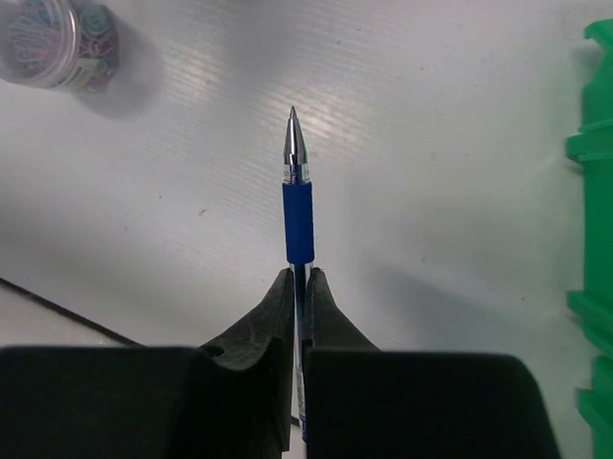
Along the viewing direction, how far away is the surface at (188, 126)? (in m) 0.254 metres
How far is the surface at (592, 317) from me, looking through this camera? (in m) 0.199 metres
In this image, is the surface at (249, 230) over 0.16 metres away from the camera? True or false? true
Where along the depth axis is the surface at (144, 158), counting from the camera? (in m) 0.263 metres
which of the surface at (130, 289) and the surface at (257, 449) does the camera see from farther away the surface at (130, 289)
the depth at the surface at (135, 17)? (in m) 0.251 metres
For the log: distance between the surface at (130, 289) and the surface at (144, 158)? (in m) 0.093 metres
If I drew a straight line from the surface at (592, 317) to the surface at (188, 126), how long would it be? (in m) 0.259 metres
